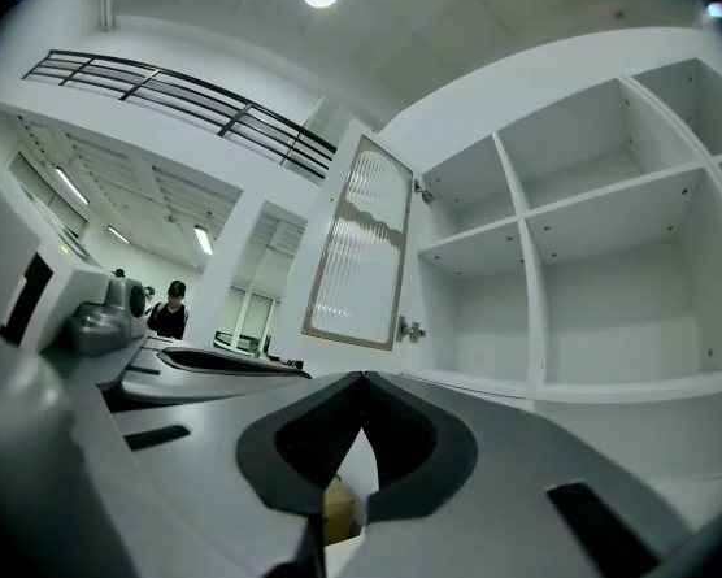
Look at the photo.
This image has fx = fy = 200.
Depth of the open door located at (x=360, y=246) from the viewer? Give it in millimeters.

424 mm

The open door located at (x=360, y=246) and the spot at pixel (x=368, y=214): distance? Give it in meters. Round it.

0.09 m

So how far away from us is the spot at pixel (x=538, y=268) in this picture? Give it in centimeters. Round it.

31 cm

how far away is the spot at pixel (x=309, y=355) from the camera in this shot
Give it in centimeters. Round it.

34 cm

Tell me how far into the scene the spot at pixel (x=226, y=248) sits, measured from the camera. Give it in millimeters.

1388 mm

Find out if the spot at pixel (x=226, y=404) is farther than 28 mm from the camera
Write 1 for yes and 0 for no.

1

